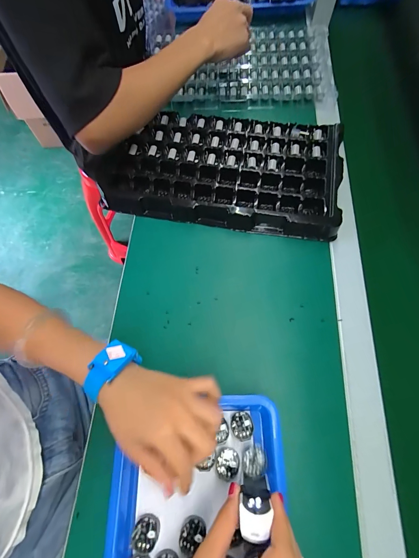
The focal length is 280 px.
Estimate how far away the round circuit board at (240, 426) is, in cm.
31.0
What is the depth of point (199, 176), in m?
0.428
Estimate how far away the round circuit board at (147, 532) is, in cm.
27.3
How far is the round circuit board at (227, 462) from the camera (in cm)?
29.5
